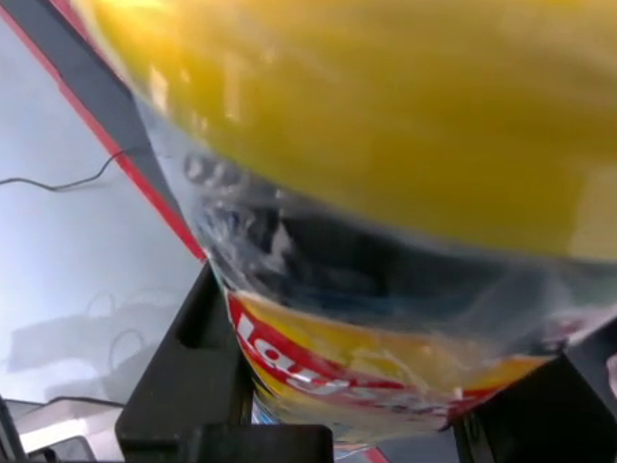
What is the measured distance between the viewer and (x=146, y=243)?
1.295m

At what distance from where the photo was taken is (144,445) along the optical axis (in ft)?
0.227

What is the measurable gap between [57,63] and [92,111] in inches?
11.10

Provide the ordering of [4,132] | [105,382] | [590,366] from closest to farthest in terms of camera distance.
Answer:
[590,366]
[105,382]
[4,132]

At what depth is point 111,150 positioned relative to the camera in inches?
55.31

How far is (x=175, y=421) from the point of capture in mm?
72

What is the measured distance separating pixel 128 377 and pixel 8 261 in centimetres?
50.5

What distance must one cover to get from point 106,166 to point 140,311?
49.8cm

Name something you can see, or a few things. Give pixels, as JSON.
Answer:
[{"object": "chip can", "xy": [418, 219]}]

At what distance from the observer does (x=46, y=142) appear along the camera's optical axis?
1.467m

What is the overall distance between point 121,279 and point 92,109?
573 mm

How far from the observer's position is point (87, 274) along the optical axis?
1255mm

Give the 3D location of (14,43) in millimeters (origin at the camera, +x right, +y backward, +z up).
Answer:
(-1100, -1683, 706)

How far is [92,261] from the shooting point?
1272mm

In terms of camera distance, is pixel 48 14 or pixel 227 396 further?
pixel 48 14

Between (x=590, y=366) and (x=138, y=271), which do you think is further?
(x=138, y=271)

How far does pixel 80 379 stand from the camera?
112.5 centimetres

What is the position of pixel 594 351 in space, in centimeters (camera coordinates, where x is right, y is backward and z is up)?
(44.6, -70.8, -18.7)
